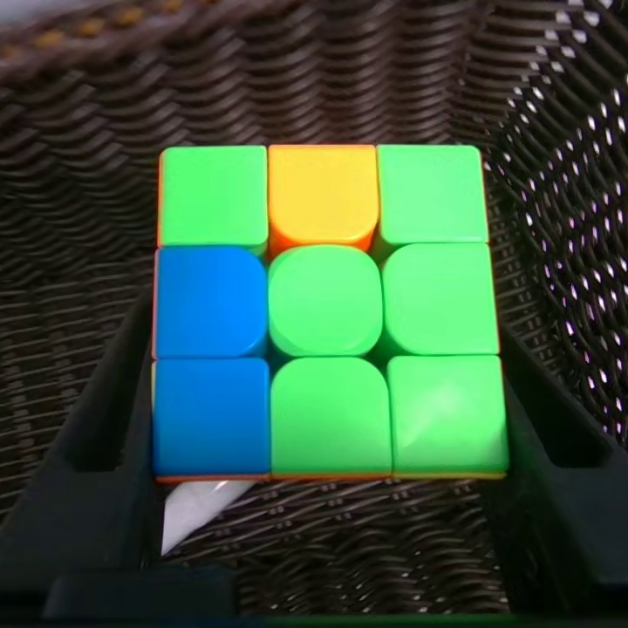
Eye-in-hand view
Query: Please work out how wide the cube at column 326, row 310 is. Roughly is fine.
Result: around 0.02 m
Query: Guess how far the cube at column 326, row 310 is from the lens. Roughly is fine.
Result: around 0.10 m
